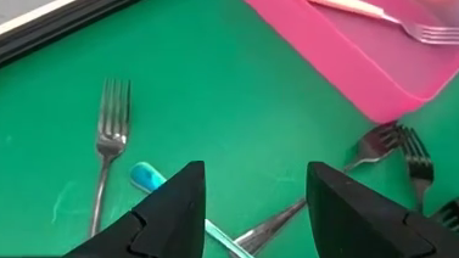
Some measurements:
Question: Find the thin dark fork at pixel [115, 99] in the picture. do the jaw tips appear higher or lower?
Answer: lower

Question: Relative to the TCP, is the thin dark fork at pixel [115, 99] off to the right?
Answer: no

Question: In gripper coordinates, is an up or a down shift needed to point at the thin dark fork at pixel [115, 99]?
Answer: down

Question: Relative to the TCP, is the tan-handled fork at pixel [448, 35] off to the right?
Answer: yes

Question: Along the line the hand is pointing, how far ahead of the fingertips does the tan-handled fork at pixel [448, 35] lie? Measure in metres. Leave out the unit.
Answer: 0.341

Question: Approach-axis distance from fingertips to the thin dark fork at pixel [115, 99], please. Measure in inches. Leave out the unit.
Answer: 9.0

